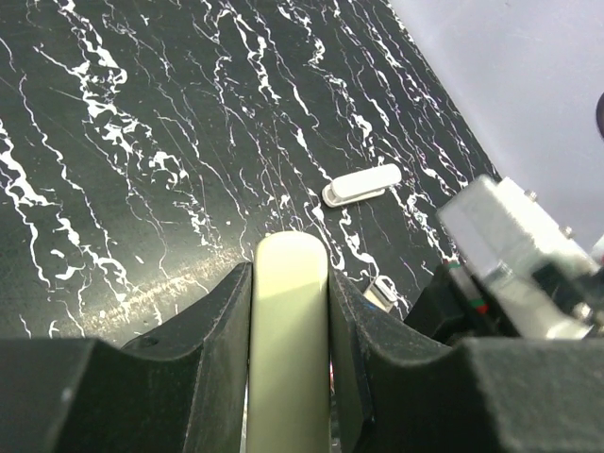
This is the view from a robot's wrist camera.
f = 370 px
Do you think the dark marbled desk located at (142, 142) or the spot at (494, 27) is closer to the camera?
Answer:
The dark marbled desk located at (142, 142)
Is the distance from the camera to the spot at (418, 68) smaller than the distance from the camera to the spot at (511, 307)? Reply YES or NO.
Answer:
NO
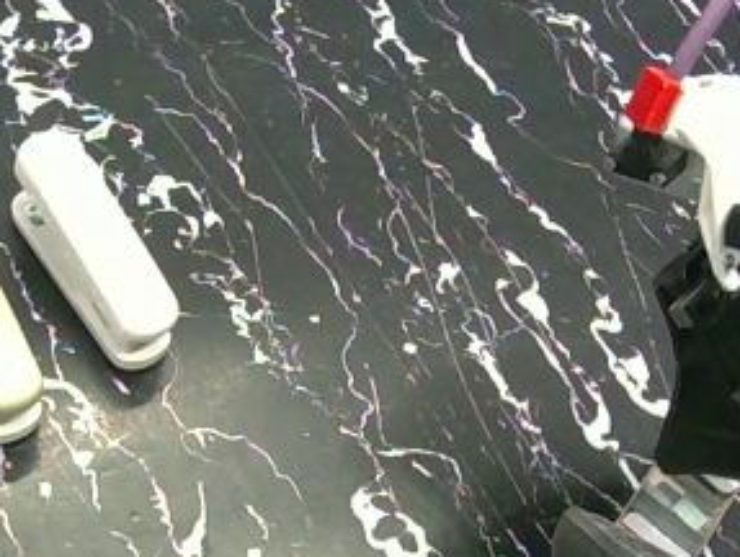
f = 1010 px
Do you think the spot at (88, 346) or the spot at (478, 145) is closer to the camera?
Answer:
The spot at (88, 346)
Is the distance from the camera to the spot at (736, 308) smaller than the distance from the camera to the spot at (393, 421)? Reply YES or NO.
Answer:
YES
